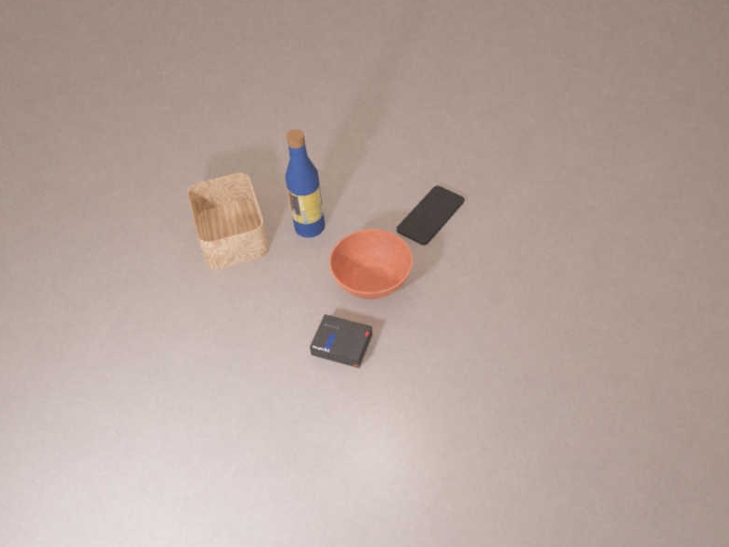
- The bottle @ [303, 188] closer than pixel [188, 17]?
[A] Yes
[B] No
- A
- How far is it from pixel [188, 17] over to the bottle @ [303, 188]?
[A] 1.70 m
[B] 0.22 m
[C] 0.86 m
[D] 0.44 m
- C
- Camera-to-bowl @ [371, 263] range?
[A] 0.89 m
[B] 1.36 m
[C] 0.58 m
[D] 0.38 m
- B
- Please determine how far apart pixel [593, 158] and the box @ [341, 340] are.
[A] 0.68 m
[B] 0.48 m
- A
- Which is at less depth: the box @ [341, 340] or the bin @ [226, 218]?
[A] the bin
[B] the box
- B
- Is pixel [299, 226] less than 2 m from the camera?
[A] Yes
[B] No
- A
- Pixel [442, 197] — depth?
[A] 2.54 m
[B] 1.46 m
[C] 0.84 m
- B
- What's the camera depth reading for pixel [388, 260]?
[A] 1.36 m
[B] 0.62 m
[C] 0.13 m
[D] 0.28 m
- A
